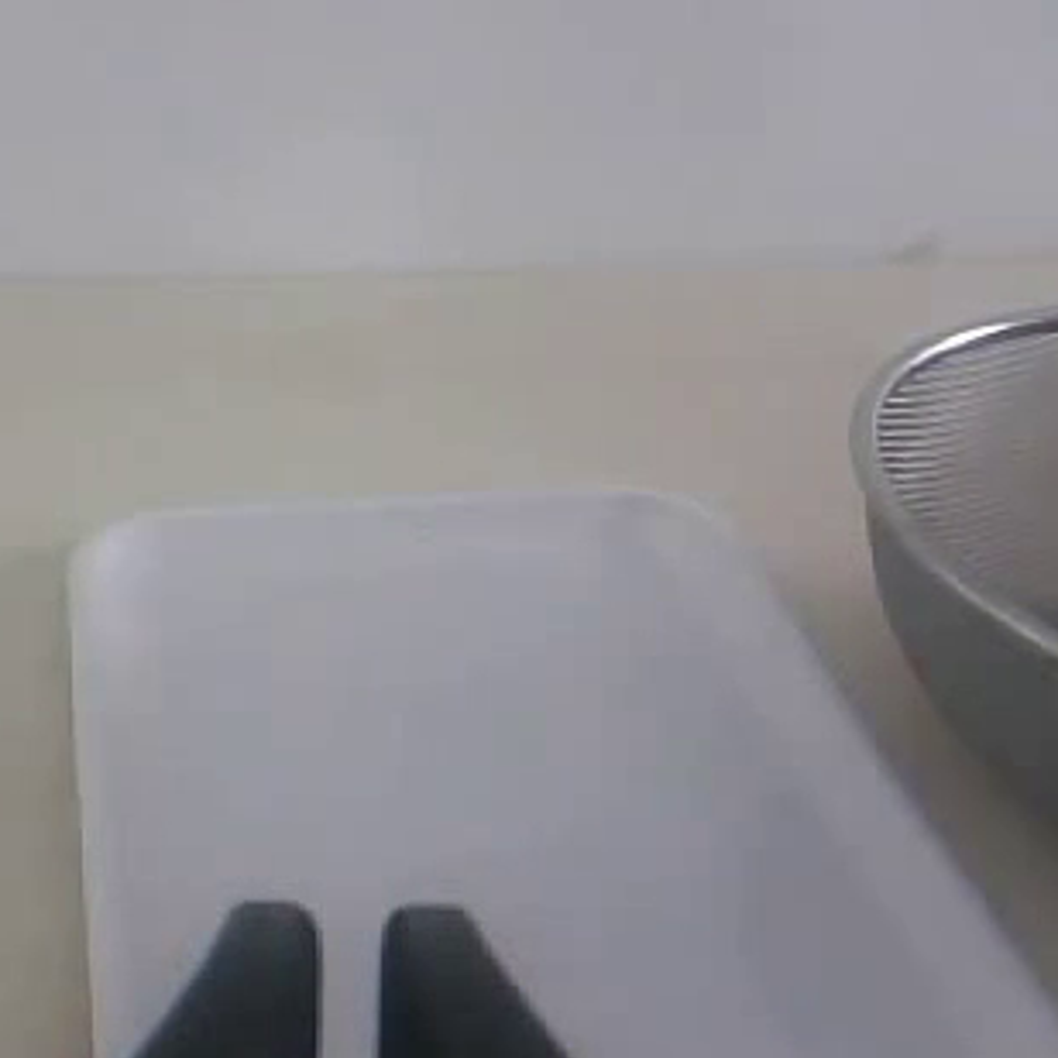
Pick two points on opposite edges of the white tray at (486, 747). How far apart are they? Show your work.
Physical size: about 19.8 cm
Opposite edges: (86, 924), (921, 817)
Apparent size = sqrt((921 - 86)^2 + (924 - 817)^2) = 842 px
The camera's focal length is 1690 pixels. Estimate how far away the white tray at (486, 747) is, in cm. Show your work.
Distance from the camera = focal length * physical size / apparent size = 1690 * 19.8 / 842 = 39.7 cm
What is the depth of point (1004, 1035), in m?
0.351
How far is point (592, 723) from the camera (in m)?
0.437
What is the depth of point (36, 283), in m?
0.666
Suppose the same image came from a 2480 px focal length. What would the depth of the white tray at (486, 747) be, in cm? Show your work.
Distance from the camera = focal length * physical size / apparent size = 2480 * 19.8 / 842 = 58.3 cm
